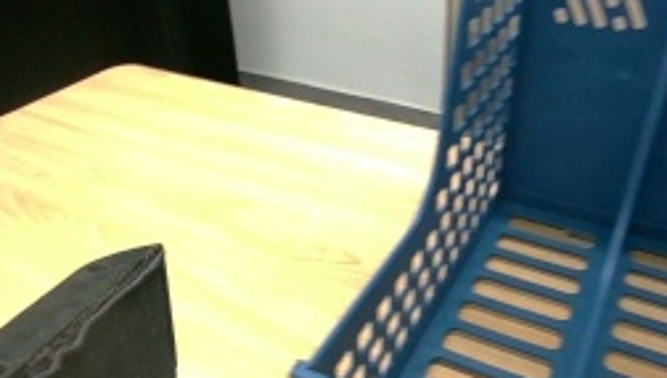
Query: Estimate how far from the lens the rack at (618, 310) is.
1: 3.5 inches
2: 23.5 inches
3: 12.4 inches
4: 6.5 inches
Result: 3
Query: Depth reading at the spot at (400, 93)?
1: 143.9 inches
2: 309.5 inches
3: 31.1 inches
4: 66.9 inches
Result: 4
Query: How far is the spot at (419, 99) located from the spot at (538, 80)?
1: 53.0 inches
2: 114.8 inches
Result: 1
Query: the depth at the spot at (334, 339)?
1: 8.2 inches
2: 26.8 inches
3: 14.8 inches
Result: 1
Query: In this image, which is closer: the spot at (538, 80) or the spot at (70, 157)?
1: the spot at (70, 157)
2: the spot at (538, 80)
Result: 2
